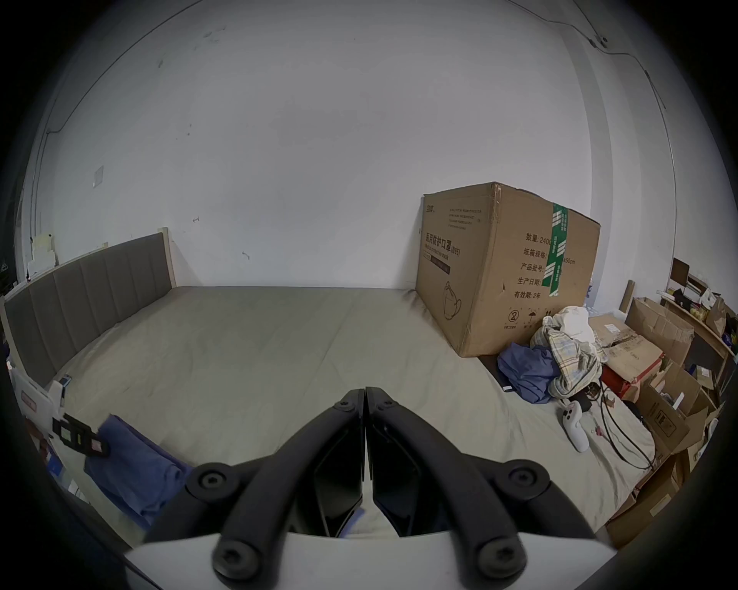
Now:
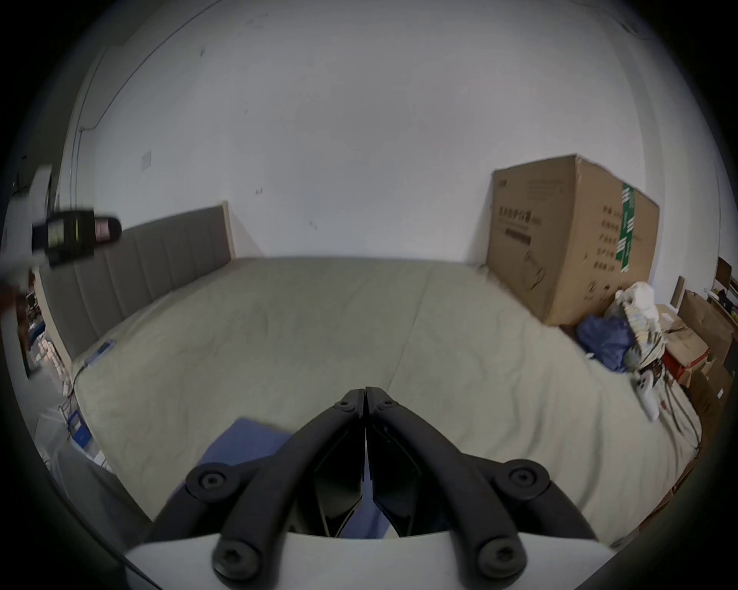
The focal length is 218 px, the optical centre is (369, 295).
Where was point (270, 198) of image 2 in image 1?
[206, 226]
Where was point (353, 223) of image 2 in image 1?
[284, 253]
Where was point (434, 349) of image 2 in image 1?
[334, 390]
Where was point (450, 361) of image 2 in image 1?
hidden
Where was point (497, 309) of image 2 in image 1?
[412, 342]
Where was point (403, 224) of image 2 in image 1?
[331, 252]
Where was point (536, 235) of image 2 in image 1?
[454, 265]
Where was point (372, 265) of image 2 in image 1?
[299, 295]
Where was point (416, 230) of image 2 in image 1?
[344, 258]
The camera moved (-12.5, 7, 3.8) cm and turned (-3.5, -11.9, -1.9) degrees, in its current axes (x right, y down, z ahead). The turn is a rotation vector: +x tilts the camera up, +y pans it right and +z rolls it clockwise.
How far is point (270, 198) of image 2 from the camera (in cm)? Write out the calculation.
Match in image 1: (206, 226)
Lens distortion: too large to triangulate
Depth ~ 107.0 cm
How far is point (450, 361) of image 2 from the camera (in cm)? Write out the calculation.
Match in image 1: hidden, so can't triangulate
Depth ~ 40.5 cm
